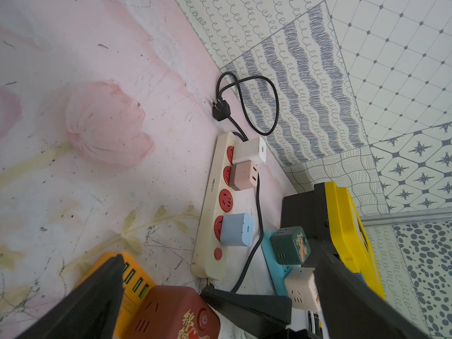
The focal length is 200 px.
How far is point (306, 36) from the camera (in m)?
0.473
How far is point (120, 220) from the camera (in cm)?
23.4
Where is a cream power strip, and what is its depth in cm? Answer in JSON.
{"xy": [210, 252], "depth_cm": 29.5}
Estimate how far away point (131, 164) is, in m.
0.263
